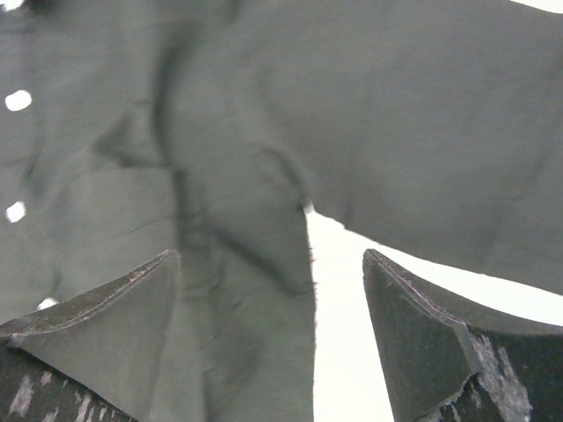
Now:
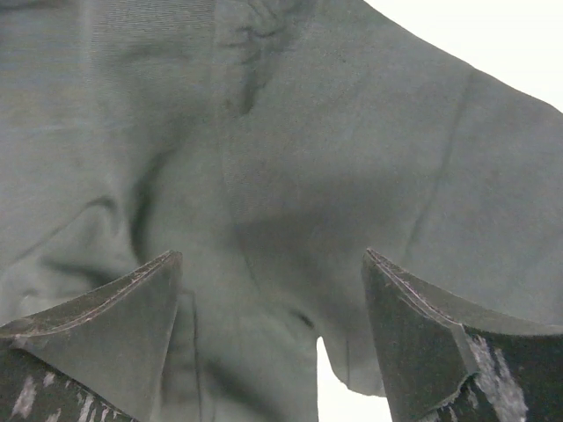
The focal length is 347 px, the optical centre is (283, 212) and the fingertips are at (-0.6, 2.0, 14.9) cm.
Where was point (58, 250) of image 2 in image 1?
[100, 139]
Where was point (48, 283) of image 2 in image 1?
[92, 166]
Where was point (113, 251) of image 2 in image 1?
[139, 140]
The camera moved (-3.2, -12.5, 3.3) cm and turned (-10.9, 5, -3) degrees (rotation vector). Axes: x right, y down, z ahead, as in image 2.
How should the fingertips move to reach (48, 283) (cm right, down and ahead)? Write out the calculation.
In image 1: (92, 166)
Lens distortion: small
With the camera's turn undone = (92, 166) rotated by (10.9, -5, 3) degrees = (44, 79)
Shift in y = 79 - 283 = -204 px
Pixels from centre = 79 - 212 = -133 px
Depth = (focal length * move down - pixels from centre * move ahead) / shift = (347 * (-12.5) - (-133) * 3.3) / (-204) = (-4337.5 - (-438.9)) / (-204) = -3898.6 / (-204) = 19.1 cm
Right of the camera ≈ -13.2 cm
Down from the camera ≈ 4.0 cm
From the fingertips = (right, down, depth) - fingertips = (-13.2, 4.0, 19.1) - (-0.6, 2.0, 14.9) = (-12.6, 2.0, 4.2) cm
Between the fingers? no
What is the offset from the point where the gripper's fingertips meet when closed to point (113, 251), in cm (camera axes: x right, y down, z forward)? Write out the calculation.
In image 1: (139, 140)
Lens distortion: small
With the camera's turn undone = (139, 140) rotated by (10.9, -5, 3) degrees = (97, 53)
Shift in y = 53 - 251 = -198 px
Pixels from centre = 53 - 212 = -159 px
Depth = (focal length * move down - pixels from centre * move ahead) / shift = (347 * (-12.5) - (-159) * 3.3) / (-198) = (-4337.5 - (-524.7)) / (-198) = -3812.8 / (-198) = 19.3 cm
Right of the camera ≈ -9.6 cm
Down from the camera ≈ 2.1 cm
From the fingertips = (right, down, depth) - fingertips = (-9.6, 2.1, 19.3) - (-0.6, 2.0, 14.9) = (-9.0, 0.1, 4.4) cm
Between the fingers? no
